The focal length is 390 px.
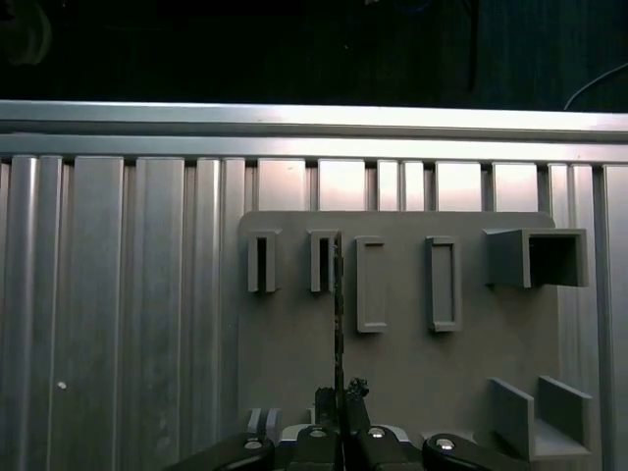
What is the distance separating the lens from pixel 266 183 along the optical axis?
0.833ft

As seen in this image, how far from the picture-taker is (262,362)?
9.55 inches

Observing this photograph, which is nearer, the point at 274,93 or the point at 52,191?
the point at 52,191

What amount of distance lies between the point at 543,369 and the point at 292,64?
1029mm

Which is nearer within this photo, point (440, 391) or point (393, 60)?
point (440, 391)

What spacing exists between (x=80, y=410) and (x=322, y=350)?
15.6 centimetres

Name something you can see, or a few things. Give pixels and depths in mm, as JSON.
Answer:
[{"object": "slotted block", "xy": [315, 263], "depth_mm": 227}]

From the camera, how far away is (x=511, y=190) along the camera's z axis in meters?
0.262

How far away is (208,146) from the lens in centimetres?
25.3

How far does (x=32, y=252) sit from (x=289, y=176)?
0.559 ft

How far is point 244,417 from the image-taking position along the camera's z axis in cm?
24.0

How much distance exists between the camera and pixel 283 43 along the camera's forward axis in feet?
3.544

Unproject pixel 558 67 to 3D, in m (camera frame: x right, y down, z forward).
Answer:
(0.733, -0.516, 1.144)

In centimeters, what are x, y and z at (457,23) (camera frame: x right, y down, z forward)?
(42.2, -63.3, 111.9)

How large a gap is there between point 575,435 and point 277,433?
169mm

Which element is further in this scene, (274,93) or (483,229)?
(274,93)

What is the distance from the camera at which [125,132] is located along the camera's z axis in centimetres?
25.5

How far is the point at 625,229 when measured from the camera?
265 mm
